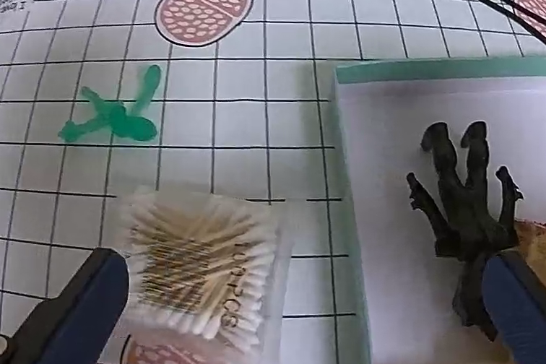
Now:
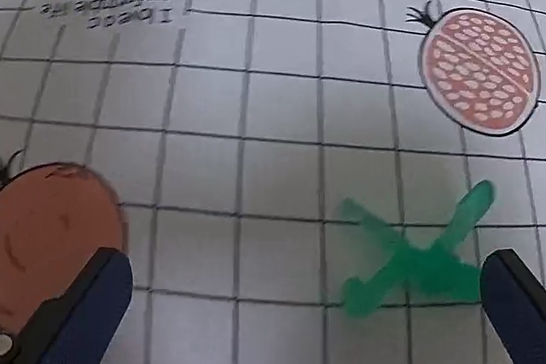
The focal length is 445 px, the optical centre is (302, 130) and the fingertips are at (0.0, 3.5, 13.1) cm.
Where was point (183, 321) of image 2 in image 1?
out of view
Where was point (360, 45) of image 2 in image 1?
[122, 4]
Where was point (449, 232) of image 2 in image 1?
[138, 103]
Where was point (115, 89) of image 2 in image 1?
out of view
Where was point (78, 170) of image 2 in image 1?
out of view
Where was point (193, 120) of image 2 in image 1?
[24, 57]
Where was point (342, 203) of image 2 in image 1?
[85, 90]
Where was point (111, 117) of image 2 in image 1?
out of view
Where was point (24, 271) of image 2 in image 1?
out of view
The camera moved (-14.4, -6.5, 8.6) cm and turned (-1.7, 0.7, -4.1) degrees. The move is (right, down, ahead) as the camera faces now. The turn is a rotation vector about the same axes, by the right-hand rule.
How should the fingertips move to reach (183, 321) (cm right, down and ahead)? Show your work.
Match in image 1: out of view, so can't triangulate
Depth ~ 13.1 cm
Right of the camera ~ -3.9 cm
Down from the camera ~ 6.2 cm
Offset = (right, down, depth) - fingertips = (-3.9, 6.2, 13.1) - (0.0, 3.5, 13.1) = (-3.9, 2.7, 0.0) cm
Between the fingers? no
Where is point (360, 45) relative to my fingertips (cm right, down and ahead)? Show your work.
Match in image 1: (122, 4)
Lens distortion: too large to triangulate
Depth ~ 18.5 cm
Right of the camera = (x - centre x) * depth / focal length = (360 - 302) * 18.5 / 445 = 2.4 cm
Down from the camera = (y - centre y) * depth / focal length = (45 - 130) * 18.5 / 445 = -3.5 cm
Offset = (right, down, depth) - fingertips = (2.4, -3.5, 18.5) - (0.0, 3.5, 13.1) = (2.4, -7.0, 5.4) cm
Between the fingers? no
